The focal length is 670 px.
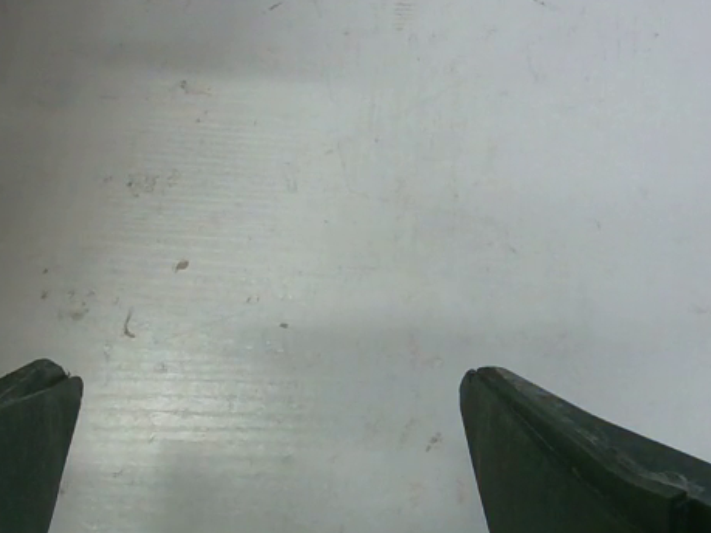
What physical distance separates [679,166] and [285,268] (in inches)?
5.90

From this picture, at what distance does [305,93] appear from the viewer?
10.26 inches

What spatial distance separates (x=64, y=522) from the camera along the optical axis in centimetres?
20.1

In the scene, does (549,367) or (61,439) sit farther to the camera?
(549,367)

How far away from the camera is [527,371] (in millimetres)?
232

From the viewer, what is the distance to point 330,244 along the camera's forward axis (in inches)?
9.48

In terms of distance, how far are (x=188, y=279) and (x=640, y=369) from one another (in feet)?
0.514

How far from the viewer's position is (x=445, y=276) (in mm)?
241

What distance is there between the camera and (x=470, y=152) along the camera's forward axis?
258mm

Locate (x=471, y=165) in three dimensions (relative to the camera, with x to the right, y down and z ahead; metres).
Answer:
(0.042, -0.037, 0.256)

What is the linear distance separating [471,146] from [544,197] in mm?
32

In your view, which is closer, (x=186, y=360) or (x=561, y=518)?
(x=561, y=518)

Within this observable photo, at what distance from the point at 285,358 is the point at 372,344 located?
3.0cm

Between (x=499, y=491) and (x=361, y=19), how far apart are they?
0.666 ft

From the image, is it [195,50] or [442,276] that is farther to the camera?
[195,50]

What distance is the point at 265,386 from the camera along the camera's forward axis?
0.222 meters

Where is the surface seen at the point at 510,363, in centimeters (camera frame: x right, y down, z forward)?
(5.1, 3.3, 23.2)

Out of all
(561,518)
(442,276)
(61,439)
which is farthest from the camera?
(442,276)

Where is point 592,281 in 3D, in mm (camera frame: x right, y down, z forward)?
(82, 5, 245)

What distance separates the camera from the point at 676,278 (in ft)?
0.812

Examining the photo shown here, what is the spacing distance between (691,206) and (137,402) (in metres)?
0.208

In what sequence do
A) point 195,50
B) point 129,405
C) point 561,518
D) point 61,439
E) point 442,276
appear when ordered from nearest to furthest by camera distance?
point 561,518, point 61,439, point 129,405, point 442,276, point 195,50

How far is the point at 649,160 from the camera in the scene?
0.862ft
